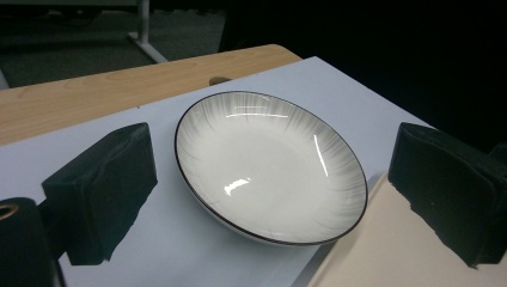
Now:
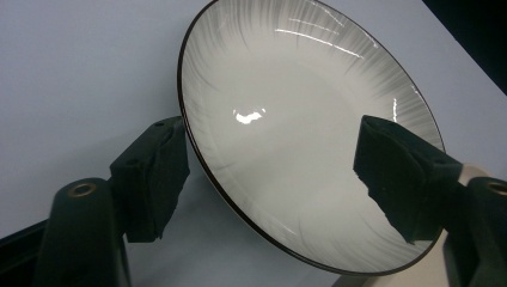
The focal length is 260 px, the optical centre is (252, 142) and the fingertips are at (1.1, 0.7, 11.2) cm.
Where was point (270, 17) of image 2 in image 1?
[225, 109]
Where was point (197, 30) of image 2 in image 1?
[181, 129]
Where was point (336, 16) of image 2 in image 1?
[268, 98]
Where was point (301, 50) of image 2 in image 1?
[251, 124]
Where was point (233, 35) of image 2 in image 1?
[204, 125]
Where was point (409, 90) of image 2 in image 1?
[328, 131]
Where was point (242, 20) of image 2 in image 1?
[207, 115]
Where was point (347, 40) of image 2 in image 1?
[280, 110]
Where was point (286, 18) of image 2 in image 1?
[235, 107]
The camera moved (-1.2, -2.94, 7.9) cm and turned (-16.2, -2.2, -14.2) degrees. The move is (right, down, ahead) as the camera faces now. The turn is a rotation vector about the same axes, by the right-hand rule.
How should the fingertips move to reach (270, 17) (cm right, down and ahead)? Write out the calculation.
In image 1: (225, 109)
Lens distortion: small
With the camera's turn undone = (225, 109) rotated by (16.2, 2.2, 14.2) degrees = (252, 25)
Shift in x = 252 - 270 = -18 px
Pixels from centre = 252 - 252 = 0 px
Depth = (focal length × move right - pixels from centre × move ahead) / shift = (260 × (-1.2) - 0 × 7.9) / (-18) = (-312 - 0) / (-18) = -312 / (-18) = 17.3 cm
Right of the camera = (x - centre x) × depth / focal length = (270 - 252) × 17.3 / 260 = 1.2 cm
Down from the camera = (y - centre y) × depth / focal length = (17 - 142) × 17.3 / 260 = -8.3 cm
Offset = (right, down, depth) - fingertips = (1.2, -8.3, 17.3) - (1.1, 0.7, 11.2) = (0.1, -9.0, 6.1) cm
Between the fingers? no
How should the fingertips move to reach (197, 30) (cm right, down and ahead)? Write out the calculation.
In image 1: (181, 129)
Lens distortion: small
With the camera's turn undone = (181, 129) rotated by (16.2, 2.2, 14.2) degrees = (202, 36)
Shift in y = 36 - 30 = 6 px, too small to triangulate
Depth ≈ 13.4 cm
Right of the camera = (x - centre x) × depth / focal length = (197 - 252) × 13.4 / 260 = -2.8 cm
Down from the camera = (y - centre y) × depth / focal length = (30 - 142) × 13.4 / 260 = -5.8 cm
Offset = (right, down, depth) - fingertips = (-2.8, -5.8, 13.4) - (1.1, 0.7, 11.2) = (-3.9, -6.5, 2.2) cm
Between the fingers? no
